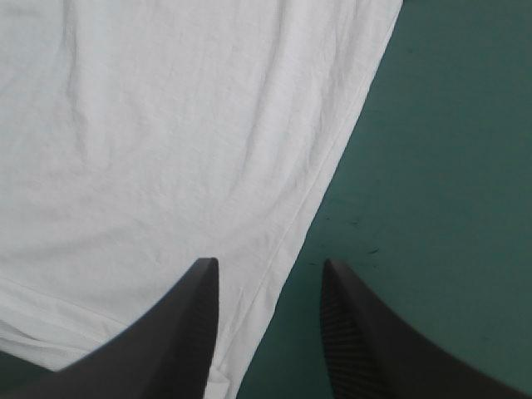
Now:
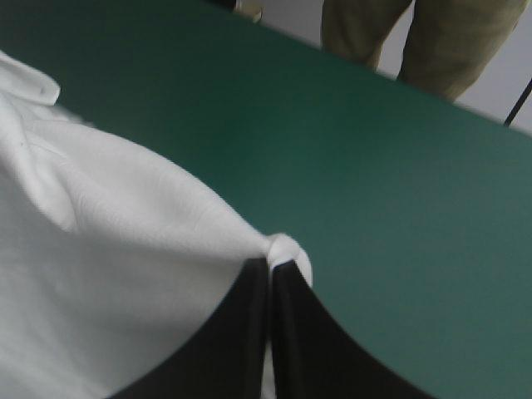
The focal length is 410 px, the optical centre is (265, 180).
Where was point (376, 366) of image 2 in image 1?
on the gripper
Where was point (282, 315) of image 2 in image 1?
on the gripper
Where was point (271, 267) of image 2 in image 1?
on the gripper
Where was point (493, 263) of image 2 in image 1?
out of view
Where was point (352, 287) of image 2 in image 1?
out of view
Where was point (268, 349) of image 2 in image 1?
on the gripper
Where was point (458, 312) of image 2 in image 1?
out of view
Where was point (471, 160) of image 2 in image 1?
out of view
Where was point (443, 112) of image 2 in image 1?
out of view
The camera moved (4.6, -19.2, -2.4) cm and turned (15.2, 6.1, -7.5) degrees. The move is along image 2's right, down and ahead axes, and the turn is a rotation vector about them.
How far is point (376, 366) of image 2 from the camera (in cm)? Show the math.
In image 1: it moves with the camera, so can't triangulate
Depth by eye ≈ 6.9 cm
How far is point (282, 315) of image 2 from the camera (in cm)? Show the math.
In image 1: it moves with the camera, so can't triangulate
Depth by eye ≈ 8.8 cm
